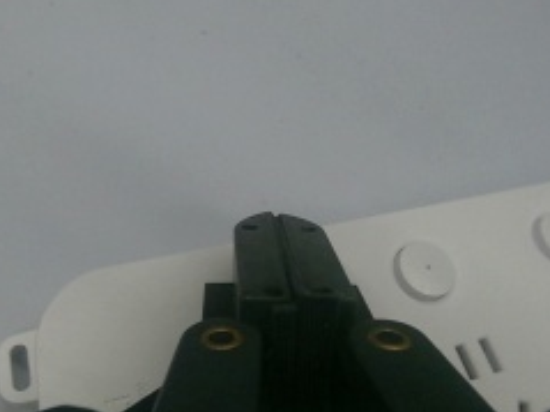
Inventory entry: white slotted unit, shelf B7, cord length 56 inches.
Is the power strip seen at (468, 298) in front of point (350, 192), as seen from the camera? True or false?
True
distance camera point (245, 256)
The depth is 3.4 inches.
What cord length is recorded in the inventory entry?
56 inches
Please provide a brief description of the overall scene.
A dark gripper with its two fingers close together extends over a white object with rounded corners, raised round parts and narrow slots. The object lies on a plain, pale grey surface, and the lighting is rather dim.
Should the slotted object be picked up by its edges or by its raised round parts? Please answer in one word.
Edges
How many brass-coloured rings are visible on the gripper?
Two rings
